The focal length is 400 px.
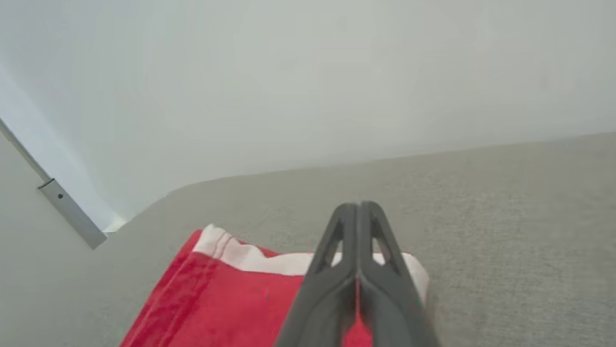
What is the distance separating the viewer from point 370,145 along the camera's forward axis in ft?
2.004

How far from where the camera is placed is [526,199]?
0.273 m

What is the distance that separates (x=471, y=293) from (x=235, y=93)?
578 millimetres

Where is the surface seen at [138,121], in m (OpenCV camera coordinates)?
(-0.354, -0.107, 0.908)

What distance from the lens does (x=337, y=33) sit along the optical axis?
0.550 meters

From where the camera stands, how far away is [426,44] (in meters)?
0.487

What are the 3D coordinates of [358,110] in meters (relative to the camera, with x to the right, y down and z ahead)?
(0.076, -0.094, 0.591)

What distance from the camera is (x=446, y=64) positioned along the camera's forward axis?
1.591ft

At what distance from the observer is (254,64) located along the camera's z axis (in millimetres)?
656

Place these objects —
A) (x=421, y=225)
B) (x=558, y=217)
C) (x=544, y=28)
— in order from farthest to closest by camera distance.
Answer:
(x=544, y=28)
(x=421, y=225)
(x=558, y=217)

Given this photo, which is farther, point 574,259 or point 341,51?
point 341,51

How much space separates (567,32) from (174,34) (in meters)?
0.599

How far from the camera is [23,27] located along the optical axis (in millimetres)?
912

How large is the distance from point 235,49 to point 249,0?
85mm

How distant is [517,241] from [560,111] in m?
0.282

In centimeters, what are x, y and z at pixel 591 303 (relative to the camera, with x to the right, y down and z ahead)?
(14.2, 6.5, 17.4)

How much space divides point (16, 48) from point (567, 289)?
1.128 m

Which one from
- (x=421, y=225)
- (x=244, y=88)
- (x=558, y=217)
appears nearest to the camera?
(x=558, y=217)

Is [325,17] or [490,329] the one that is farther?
[325,17]

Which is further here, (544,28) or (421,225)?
(544,28)

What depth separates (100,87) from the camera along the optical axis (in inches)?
35.28

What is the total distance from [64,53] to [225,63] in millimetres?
415

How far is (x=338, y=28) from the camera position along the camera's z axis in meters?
0.546
